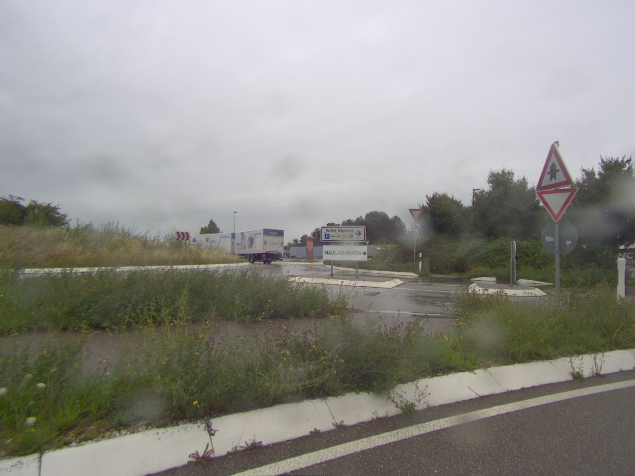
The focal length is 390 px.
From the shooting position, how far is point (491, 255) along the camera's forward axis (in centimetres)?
2465

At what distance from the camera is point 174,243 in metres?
25.2

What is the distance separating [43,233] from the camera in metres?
20.4

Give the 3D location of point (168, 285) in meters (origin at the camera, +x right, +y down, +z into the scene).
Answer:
(-2.58, 0.79, 6.65)

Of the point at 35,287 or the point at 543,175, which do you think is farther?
the point at 543,175

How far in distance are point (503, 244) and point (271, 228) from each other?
23.1 metres

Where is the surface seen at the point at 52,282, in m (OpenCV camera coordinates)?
(-4.23, 0.68, 6.00)

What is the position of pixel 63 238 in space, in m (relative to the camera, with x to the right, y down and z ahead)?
(-13.89, 0.05, 20.61)

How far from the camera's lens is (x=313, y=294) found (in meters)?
7.70

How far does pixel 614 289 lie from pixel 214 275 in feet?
23.4

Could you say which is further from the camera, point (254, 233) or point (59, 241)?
point (254, 233)

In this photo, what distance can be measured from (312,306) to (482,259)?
2053 cm

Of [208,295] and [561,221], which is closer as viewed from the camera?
[208,295]

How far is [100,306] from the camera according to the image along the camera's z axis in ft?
19.3

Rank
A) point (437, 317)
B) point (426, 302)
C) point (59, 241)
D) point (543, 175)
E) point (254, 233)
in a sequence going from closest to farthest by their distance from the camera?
1. point (543, 175)
2. point (437, 317)
3. point (426, 302)
4. point (59, 241)
5. point (254, 233)

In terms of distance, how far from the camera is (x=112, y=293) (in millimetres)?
5756

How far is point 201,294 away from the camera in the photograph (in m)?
6.53

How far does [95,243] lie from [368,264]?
53.3 feet

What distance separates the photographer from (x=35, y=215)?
29.3 m

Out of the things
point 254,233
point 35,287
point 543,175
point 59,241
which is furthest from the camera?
point 254,233

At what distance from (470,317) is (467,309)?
18cm

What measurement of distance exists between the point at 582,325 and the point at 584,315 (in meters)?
0.95

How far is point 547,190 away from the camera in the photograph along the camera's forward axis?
6.79 meters
